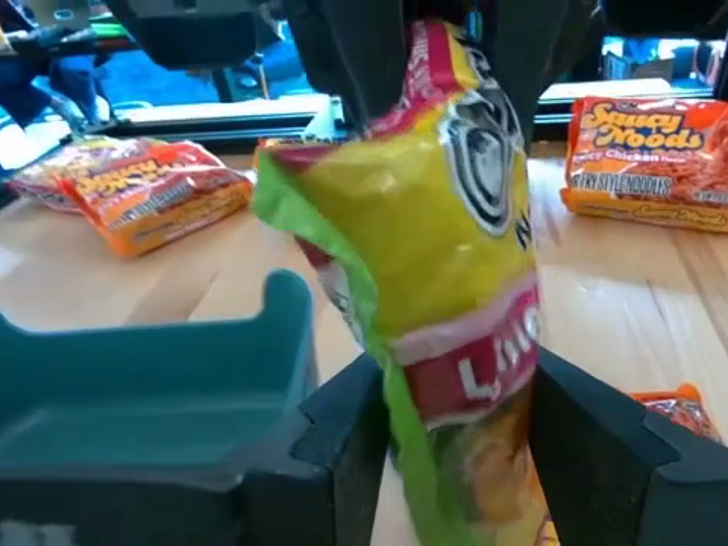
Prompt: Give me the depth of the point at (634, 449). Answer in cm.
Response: roughly 6 centimetres

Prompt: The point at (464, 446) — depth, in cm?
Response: roughly 8 centimetres

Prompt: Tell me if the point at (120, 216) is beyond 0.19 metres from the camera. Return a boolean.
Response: true

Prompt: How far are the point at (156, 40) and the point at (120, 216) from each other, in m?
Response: roughly 0.30 metres

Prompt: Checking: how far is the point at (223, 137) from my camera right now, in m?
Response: roughly 0.59 metres

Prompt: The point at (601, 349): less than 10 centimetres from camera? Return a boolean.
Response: false

